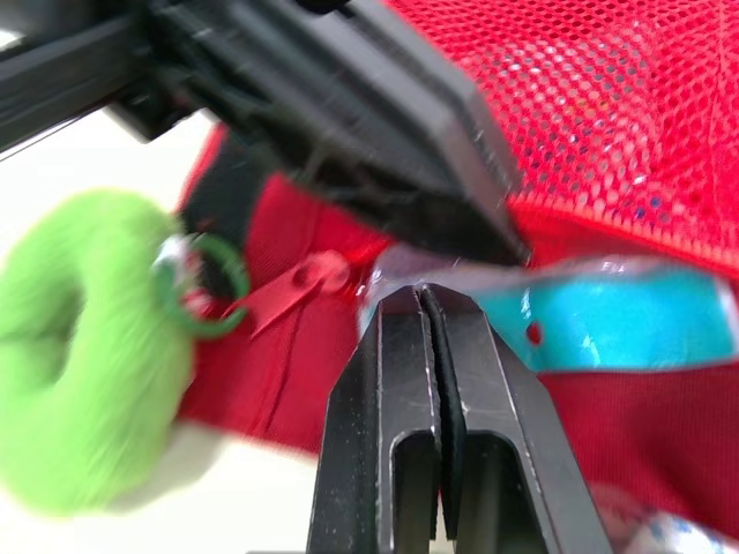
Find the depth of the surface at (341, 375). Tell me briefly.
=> Its depth is about 0.067m.
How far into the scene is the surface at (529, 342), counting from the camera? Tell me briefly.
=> Depth: 0.095m.
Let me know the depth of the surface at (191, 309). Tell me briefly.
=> I'd say 0.109m.
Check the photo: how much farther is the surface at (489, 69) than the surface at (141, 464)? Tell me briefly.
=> Depth difference is 0.023m.
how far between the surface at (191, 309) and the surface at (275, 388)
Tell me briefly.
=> My estimate is 0.028m.
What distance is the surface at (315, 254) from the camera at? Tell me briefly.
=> Roughly 0.124m from the viewpoint.
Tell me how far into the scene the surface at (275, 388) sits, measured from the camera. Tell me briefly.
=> Depth: 0.107m.
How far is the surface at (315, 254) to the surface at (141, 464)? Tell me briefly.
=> That's roughly 0.065m.
